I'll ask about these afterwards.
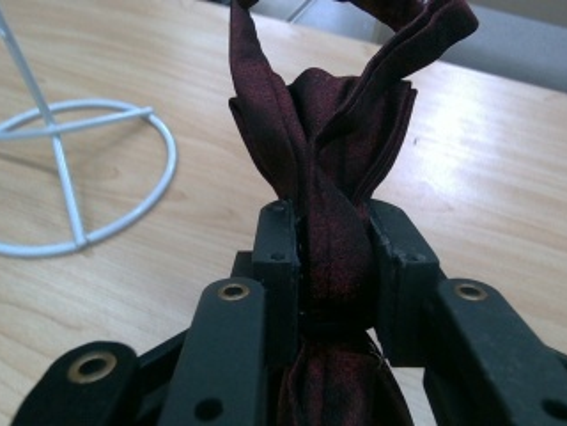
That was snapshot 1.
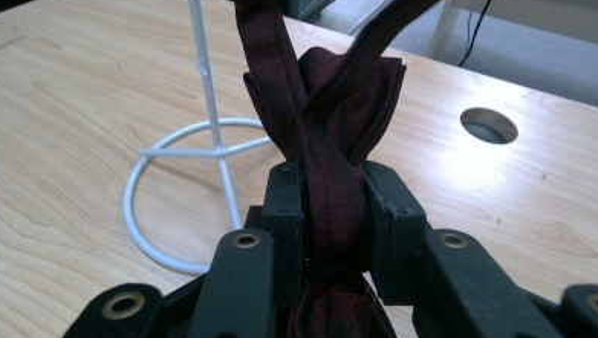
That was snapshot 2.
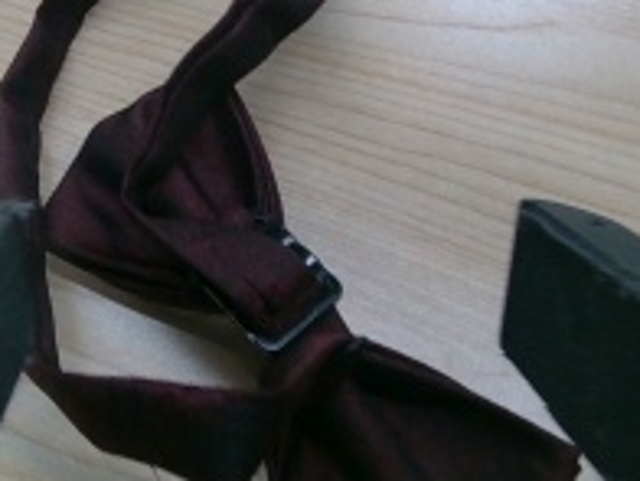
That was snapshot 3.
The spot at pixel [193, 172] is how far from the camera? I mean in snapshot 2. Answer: 24.5 centimeters
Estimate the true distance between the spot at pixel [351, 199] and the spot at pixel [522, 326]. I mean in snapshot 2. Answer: 4.7 centimeters
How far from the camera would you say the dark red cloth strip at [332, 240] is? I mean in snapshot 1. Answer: 8.9 centimeters
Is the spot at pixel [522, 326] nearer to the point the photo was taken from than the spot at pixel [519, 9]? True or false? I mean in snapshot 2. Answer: true
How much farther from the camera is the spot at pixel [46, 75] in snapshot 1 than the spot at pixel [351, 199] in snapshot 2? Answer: 22.9 centimeters
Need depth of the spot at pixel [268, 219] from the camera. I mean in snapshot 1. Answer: 9.3 centimeters
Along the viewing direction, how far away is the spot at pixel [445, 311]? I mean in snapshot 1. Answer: 6.6 centimeters
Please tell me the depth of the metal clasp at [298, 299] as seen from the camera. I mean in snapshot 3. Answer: 13.6 centimeters
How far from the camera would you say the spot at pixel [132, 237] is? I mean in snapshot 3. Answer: 15.1 centimeters
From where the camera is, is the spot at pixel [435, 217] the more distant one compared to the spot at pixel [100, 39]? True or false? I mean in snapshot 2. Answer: false
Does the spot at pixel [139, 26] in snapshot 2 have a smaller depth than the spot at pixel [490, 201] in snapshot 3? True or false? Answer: false
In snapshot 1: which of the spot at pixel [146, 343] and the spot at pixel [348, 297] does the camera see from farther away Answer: the spot at pixel [146, 343]
